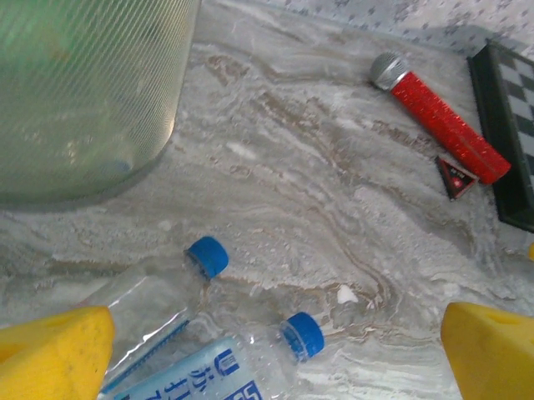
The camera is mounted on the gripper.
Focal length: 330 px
Operator: How is the blue caps positioned relative to the camera? Give its x, y, z in metres, where the axes are x right, y up, z backward.
Robot: -0.048, -0.041, -0.243
Operator: Along the camera's axes (x right, y up, z backward), how many metres is the blue-and-white label from the gripper's fingertips in x, in y, and in z? Make each value positive if it lies on that axis's positive side of the fingertips.
Robot: -0.051, -0.071, -0.098
